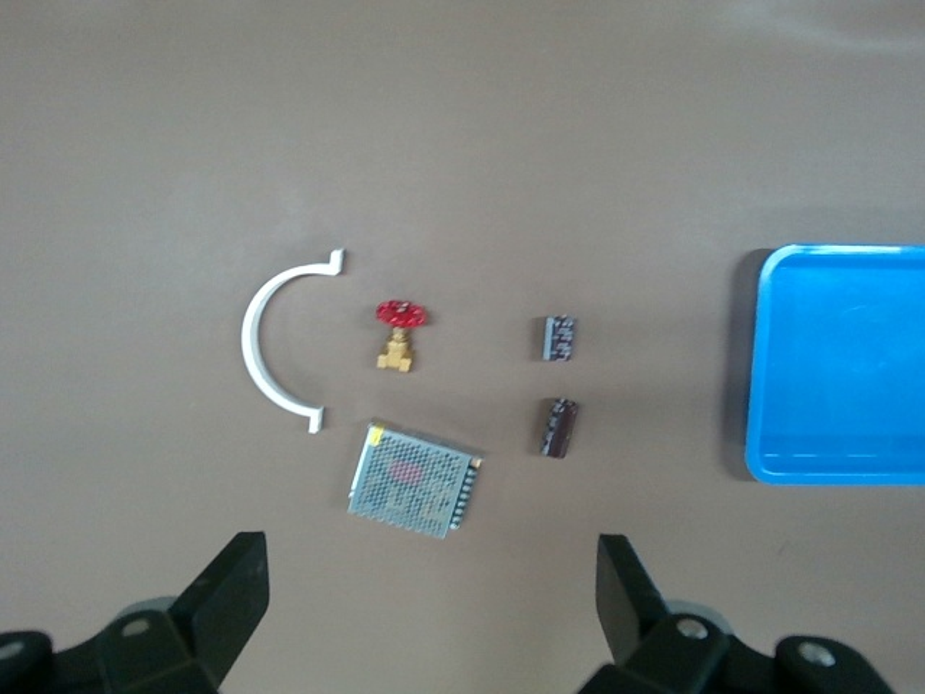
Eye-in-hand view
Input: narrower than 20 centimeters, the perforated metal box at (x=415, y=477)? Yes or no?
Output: yes
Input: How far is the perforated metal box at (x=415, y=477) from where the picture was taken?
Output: around 0.609 meters
